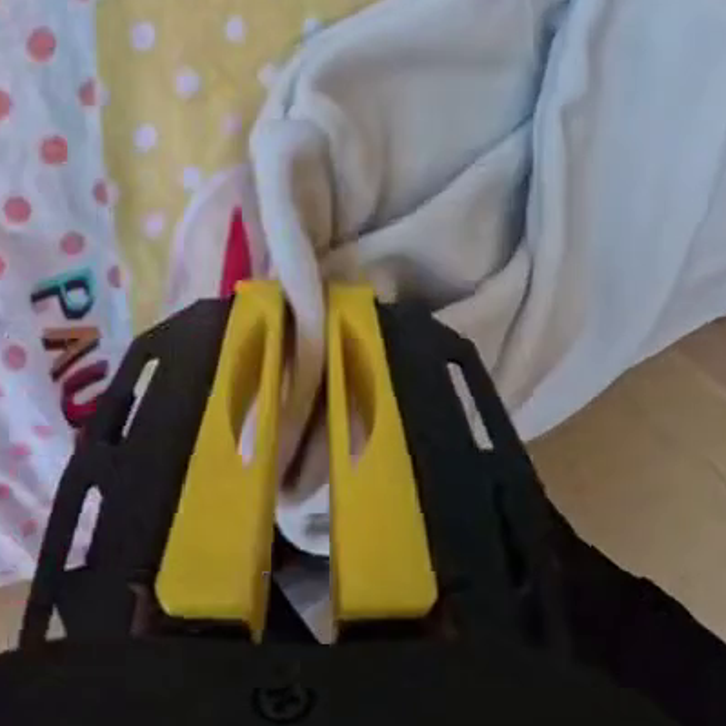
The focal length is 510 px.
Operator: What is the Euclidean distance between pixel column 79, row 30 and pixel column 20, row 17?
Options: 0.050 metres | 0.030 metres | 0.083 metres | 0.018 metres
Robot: 0.018 metres
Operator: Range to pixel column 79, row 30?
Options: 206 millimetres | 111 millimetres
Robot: 111 millimetres
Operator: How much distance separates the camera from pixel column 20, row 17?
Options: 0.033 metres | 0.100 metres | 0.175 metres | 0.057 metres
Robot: 0.100 metres
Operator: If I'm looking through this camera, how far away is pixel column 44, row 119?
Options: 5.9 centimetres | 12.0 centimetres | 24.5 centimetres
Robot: 12.0 centimetres
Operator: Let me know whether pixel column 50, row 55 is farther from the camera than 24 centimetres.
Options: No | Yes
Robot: No
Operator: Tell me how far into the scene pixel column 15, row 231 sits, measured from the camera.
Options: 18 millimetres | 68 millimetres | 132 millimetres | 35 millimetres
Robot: 132 millimetres
